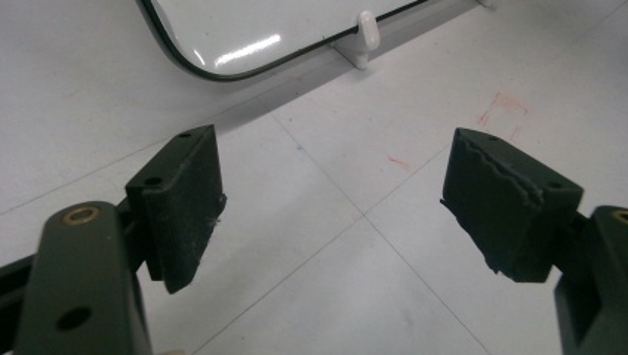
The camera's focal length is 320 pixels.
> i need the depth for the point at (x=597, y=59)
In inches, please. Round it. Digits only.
11
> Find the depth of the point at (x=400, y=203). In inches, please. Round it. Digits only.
7
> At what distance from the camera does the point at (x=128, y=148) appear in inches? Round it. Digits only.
6
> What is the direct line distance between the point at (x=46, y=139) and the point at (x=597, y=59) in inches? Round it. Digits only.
16
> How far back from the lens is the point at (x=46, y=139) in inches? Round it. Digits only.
6
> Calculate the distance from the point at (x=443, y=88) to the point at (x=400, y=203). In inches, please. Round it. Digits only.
4
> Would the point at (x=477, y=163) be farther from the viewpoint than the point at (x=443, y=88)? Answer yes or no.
No.
